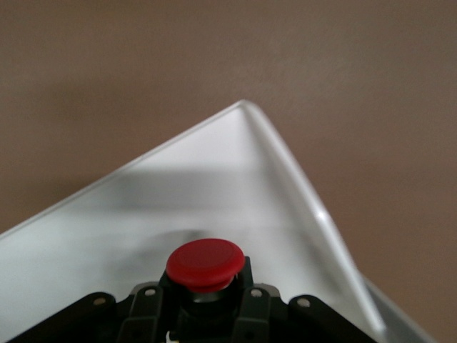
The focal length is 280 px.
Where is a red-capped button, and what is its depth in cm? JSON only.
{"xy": [203, 266], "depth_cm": 12.9}
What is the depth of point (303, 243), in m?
0.20
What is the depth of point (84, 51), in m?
0.31
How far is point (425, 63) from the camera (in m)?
0.33
